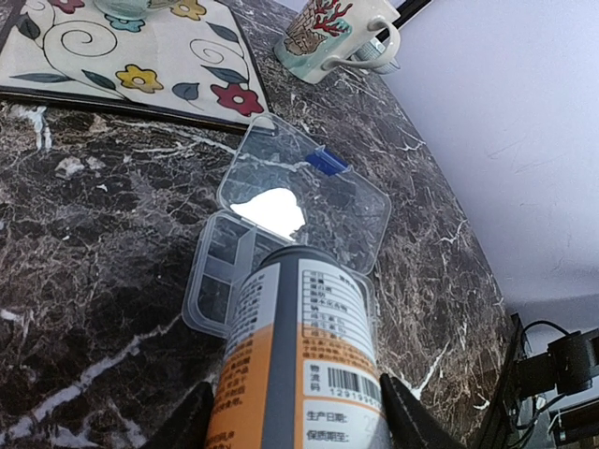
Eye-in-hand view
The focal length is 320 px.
- From where this photo was taken, how far away is the spot at (x=362, y=258) (cm)? A rough figure will do. Just the number.
= 26
- Report the depth value at the spot at (x=299, y=303). I need it in cm. A rough figure will do. Just the number.
= 10
- Using depth, how far is the spot at (x=430, y=102) from the spot at (x=202, y=198) (cm)? A rough figure will do. Just the number.
= 65
- Quick check: how far is the spot at (x=362, y=258) from the spot at (x=460, y=107) (cm)? A rough figure will do. Just the number.
= 54
- Camera-to-spot at (x=178, y=419) range (cm)? A rough figure will do. Just the number.
= 7
- Say the depth of the spot at (x=430, y=102). I need it in cm. A rough figure will do. Just the number.
= 65
